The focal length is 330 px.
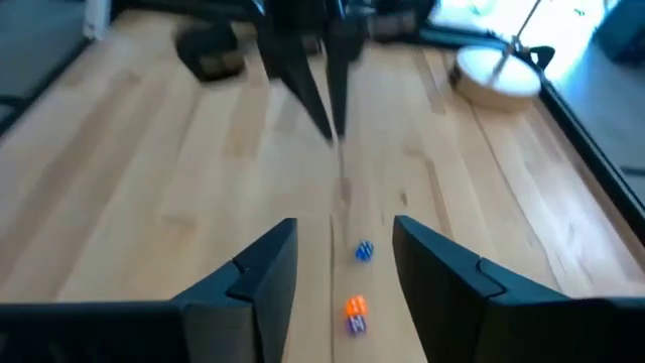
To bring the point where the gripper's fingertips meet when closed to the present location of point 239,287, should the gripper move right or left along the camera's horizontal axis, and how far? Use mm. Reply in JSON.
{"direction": "left", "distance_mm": 26}

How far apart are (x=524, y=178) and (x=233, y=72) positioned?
376mm

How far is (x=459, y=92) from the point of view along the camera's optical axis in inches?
20.89

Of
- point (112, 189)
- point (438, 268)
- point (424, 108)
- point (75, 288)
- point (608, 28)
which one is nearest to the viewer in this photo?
point (438, 268)

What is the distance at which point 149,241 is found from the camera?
0.987ft

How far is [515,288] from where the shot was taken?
62 millimetres

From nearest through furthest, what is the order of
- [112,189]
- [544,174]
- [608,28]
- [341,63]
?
[341,63]
[112,189]
[544,174]
[608,28]

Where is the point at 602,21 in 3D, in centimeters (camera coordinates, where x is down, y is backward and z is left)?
(-146.2, -299.6, -259.6)

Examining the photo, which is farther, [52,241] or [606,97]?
[606,97]

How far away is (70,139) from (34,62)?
0.189 metres

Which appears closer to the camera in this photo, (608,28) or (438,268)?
(438,268)

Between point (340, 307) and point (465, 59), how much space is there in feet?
1.501

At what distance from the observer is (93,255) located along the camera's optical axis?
28.5 cm

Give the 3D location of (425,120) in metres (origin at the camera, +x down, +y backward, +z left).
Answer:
(-0.086, -0.472, -0.151)

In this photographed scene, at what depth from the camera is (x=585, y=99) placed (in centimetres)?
228.9

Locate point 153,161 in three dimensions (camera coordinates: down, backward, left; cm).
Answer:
(-2.0, -36.1, 18.5)

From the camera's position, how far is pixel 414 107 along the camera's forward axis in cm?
49.0

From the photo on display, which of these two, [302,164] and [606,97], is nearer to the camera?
[302,164]

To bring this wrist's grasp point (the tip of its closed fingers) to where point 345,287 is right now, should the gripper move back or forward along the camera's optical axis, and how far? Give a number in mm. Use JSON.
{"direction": "forward", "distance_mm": 186}

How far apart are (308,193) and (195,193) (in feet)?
0.393

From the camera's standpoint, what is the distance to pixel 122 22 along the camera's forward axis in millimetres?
547

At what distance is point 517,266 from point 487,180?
0.116 metres

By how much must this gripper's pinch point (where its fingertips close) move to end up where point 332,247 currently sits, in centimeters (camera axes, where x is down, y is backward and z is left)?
(4.7, -21.2, 0.0)

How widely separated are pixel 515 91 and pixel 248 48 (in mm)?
435

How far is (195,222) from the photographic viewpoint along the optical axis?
31.9 cm

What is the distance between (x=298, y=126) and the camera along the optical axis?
0.429 meters

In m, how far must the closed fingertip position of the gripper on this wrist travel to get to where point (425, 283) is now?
0.033
